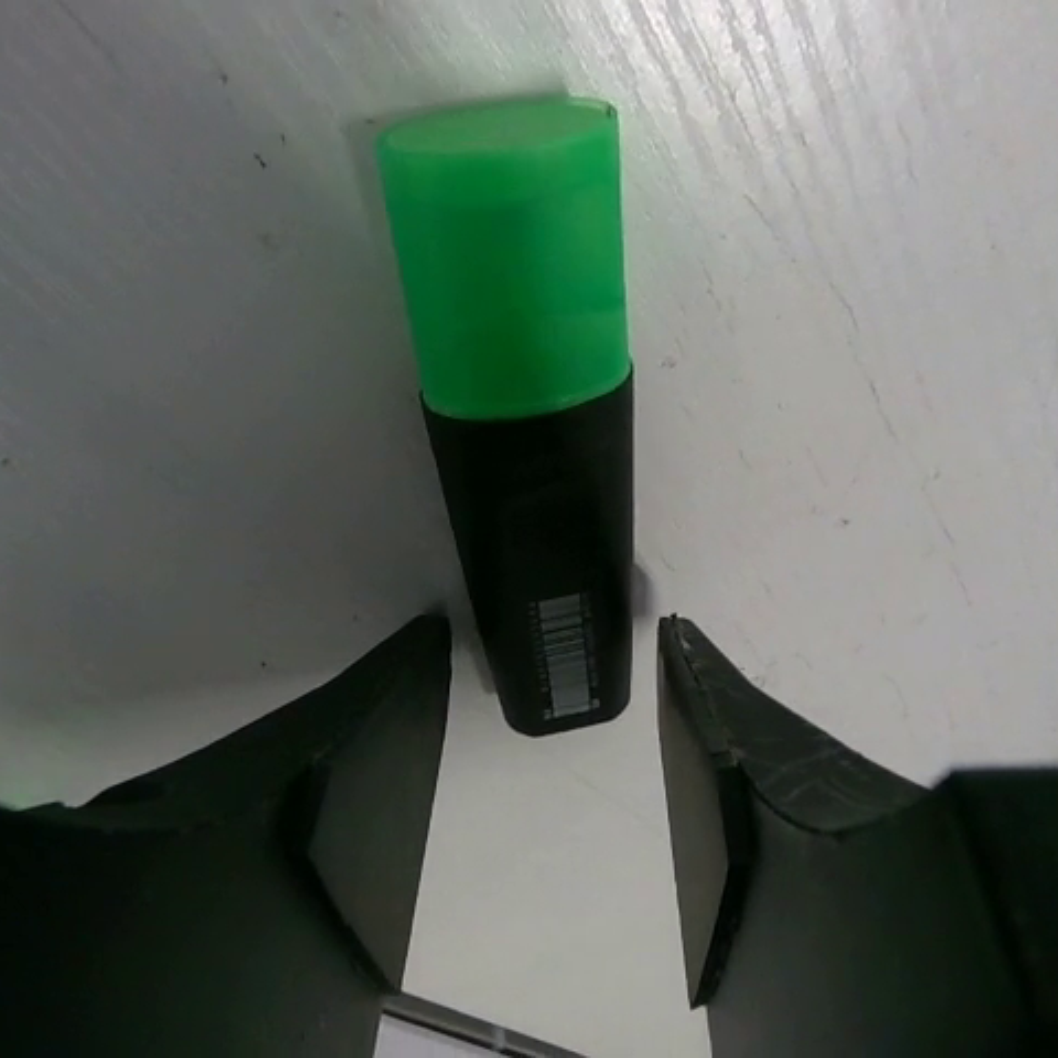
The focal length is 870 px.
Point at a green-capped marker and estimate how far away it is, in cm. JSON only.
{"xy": [501, 188], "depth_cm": 8.6}
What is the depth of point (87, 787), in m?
0.16
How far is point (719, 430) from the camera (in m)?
0.14
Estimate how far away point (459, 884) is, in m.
0.21
